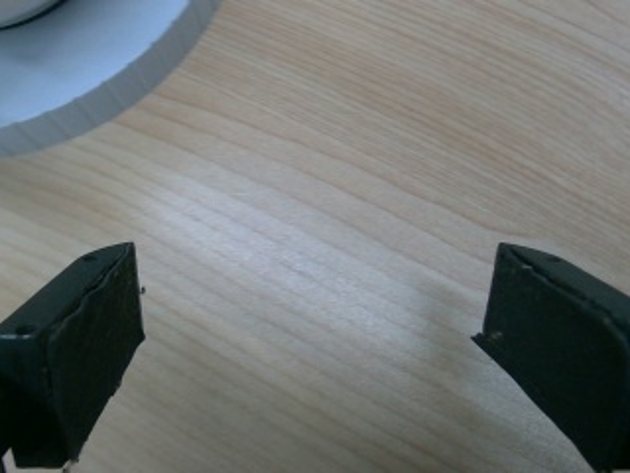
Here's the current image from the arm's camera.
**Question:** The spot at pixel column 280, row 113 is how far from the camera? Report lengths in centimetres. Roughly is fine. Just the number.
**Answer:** 14

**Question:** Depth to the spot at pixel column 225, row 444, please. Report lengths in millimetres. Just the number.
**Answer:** 112

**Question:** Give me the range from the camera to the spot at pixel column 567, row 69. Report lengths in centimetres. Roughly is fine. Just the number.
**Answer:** 14

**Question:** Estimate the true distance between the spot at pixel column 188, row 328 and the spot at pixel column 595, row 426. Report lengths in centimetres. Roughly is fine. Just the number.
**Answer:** 9

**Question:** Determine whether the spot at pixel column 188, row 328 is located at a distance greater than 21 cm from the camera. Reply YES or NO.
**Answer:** NO.

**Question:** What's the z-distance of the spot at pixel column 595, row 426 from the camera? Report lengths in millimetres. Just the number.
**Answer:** 70

